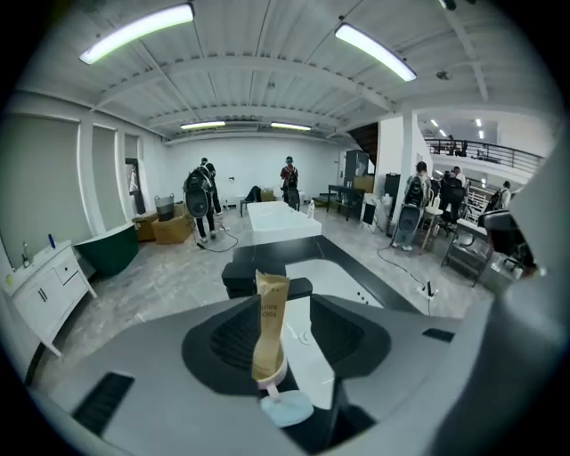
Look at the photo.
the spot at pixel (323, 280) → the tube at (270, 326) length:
0.38 meters.
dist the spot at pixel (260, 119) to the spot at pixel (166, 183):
3.72 meters.
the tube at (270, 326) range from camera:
0.16 meters.
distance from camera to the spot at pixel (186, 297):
1.12 meters.
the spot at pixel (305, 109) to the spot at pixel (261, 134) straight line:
1.64 meters.
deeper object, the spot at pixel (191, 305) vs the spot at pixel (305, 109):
The spot at pixel (305, 109).
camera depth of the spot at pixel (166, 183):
3.52 meters.
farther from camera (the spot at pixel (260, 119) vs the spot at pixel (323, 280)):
The spot at pixel (260, 119).
